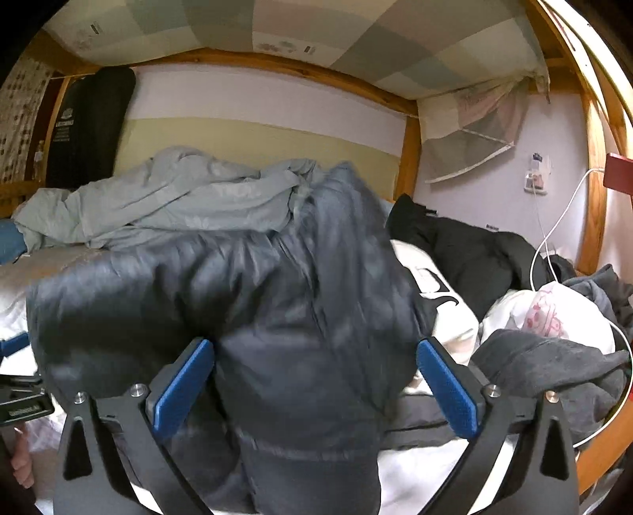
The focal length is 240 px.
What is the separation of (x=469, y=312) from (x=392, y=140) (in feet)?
4.06

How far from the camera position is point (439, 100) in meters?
0.86

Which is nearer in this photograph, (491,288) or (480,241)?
(491,288)

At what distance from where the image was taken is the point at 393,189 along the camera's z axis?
1.25 m

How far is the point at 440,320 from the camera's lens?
0.20 meters

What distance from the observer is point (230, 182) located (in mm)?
715

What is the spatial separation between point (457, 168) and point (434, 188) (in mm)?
241

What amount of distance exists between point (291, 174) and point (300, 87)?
0.55m

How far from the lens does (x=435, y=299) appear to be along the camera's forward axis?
0.723 feet

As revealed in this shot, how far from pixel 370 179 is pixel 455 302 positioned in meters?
1.10

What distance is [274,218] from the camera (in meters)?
0.80

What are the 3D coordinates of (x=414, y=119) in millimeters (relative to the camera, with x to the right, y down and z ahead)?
(550, -824, 1095)

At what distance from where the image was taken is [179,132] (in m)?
0.85

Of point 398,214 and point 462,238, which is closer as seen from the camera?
point 462,238

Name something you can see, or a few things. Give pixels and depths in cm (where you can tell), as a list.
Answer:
- white bag [554,313]
- crumpled grey-blue duvet [166,206]: 63.4 cm
- bundled black quilted puffer jacket [277,317]

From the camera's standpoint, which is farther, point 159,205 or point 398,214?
point 398,214

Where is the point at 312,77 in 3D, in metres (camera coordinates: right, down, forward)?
(-0.018, -0.911, 0.912)

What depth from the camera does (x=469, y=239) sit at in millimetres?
608
